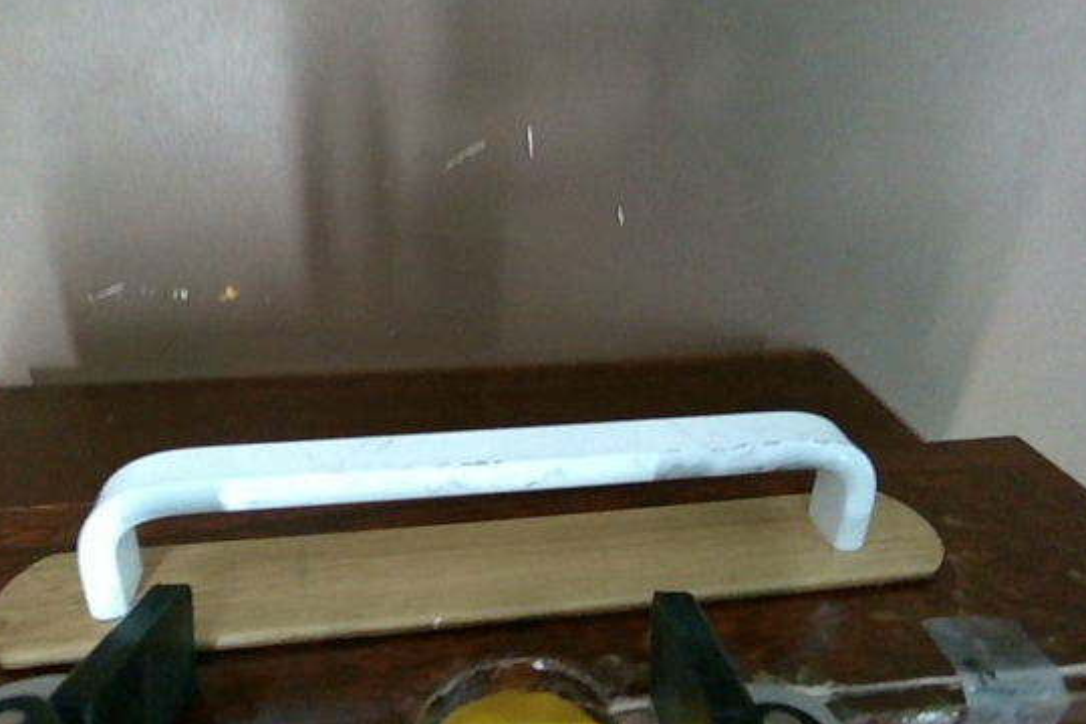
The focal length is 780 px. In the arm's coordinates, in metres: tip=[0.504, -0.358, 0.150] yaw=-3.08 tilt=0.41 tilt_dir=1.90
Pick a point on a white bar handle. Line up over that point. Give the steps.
White bar handle: pixel (486, 464)
Where the gripper would land: (422, 610)
Error right in the picture ~ 0.015 m
Error up in the picture ~ 0.035 m
Picture right, in the arm's axes = (cos(yaw), sin(yaw)) = (cos(-3.08), sin(-3.08)) = (-0.998, -0.062)
Picture up, in the arm's axes = (-sin(yaw), cos(yaw)) = (0.062, -0.998)
Move = error right * picture right + error up * picture up = 0.015 * (-0.998, -0.062) + 0.035 * (0.062, -0.998) = (-0.013, -0.036) m
Goal = tip + move = (0.504, -0.358) + (-0.013, -0.036) = (0.491, -0.394) m
Length of the move = sqrt((-0.013)**2 + (-0.036)**2) = 0.038 m
Already lined up (within 0.02 m)? 0.038 >= 0.02, so no
